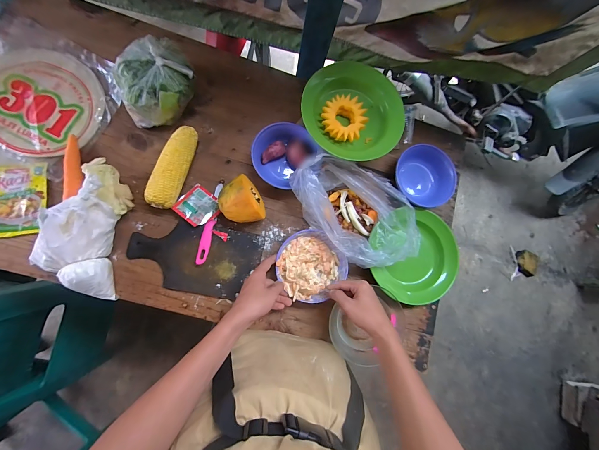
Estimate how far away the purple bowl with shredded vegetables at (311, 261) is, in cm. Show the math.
Endpoints: (279, 249), (327, 299)
Real size ≈ 14.5 cm
Size in the image = √((327 − 279)² + (299 − 249)²) = 69 px
Focal length ≈ 270 px
Distance from the camera = focal length × real size ÷ size in the image = 270 × 14.5 ÷ 69 = 56.7 cm
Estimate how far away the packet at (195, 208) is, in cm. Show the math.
Endpoints: (187, 191), (216, 217)
Real size ≈ 8.0 cm
Size in the image = √((216 − 187)² + (217 − 191)²) = 39 px
Distance from the camera = focal length × real size ÷ size in the image = 270 × 8.0 ÷ 39 = 55.4 cm
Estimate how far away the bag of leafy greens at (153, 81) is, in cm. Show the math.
Endpoints: (148, 34), (148, 128)
Real size ≈ 19.1 cm
Size in the image = 128 − 34 = 94 px
Distance from the camera = focal length × real size ÷ size in the image = 270 × 19.1 ÷ 94 = 54.9 cm
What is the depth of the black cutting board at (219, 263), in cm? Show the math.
Endpoints: (129, 240), (257, 264)
Real size ≈ 26.8 cm
Size in the image = √((257 − 129)² + (264 − 240)²) = 130 px
Distance from the camera = focal length × real size ÷ size in the image = 270 × 26.8 ÷ 130 = 55.7 cm
